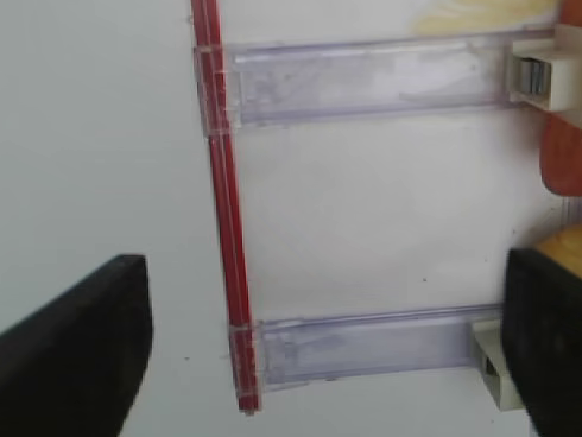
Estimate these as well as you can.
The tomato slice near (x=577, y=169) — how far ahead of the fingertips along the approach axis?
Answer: Approx. 0.104 m.
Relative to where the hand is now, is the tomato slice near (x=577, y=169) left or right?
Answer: I'm going with right.
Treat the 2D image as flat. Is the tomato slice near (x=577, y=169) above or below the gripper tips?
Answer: The tomato slice near (x=577, y=169) appears above the gripper tips in the 2D image.
